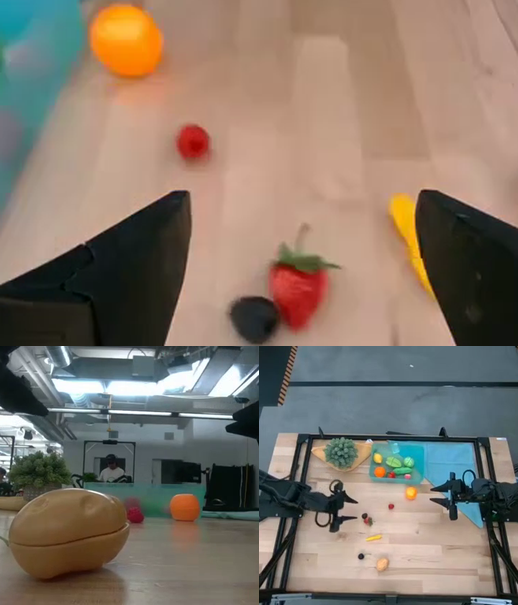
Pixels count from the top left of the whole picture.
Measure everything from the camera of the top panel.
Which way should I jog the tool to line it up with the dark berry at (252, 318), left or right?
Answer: Left.
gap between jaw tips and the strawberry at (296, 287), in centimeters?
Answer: 13.6 cm.
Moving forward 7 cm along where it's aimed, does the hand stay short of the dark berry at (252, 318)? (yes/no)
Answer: Yes.
